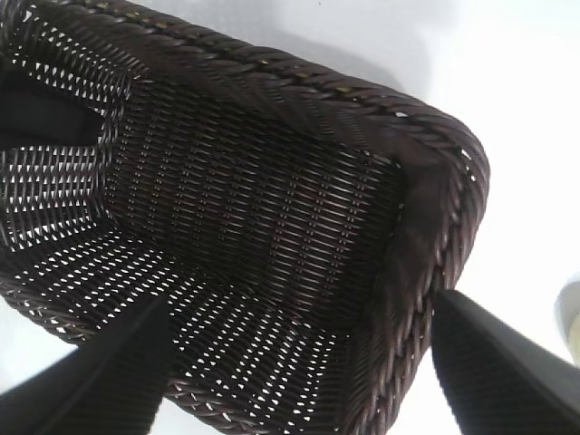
**Question:** How far away from the viewer does the spot at pixel (181, 285) sit? (Unit: cm) Round it.
**Answer:** About 33 cm

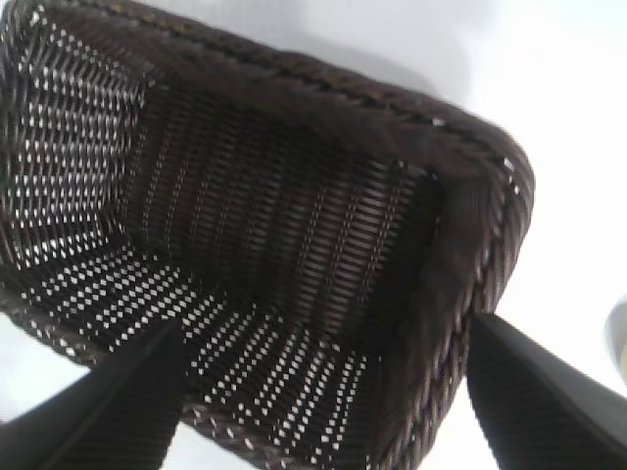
**Question:** How far away from the viewer does the spot at pixel (516, 377) sit? (Unit: cm) Round it.
**Answer:** About 10 cm

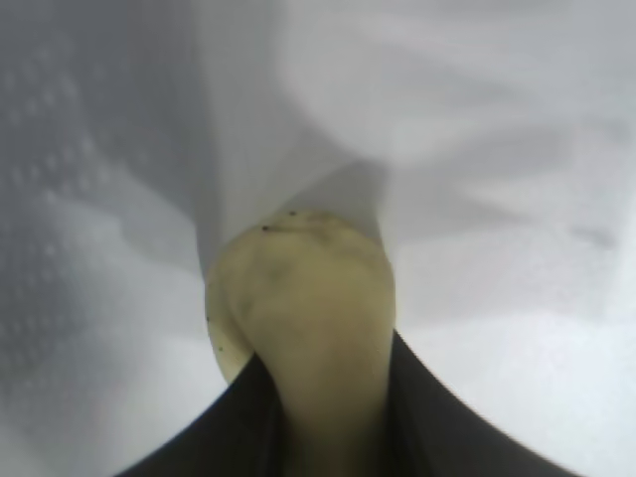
**Question:** How far away from the viewer does the spot at pixel (433, 448) sit? (Unit: cm) Round it.
**Answer:** About 7 cm

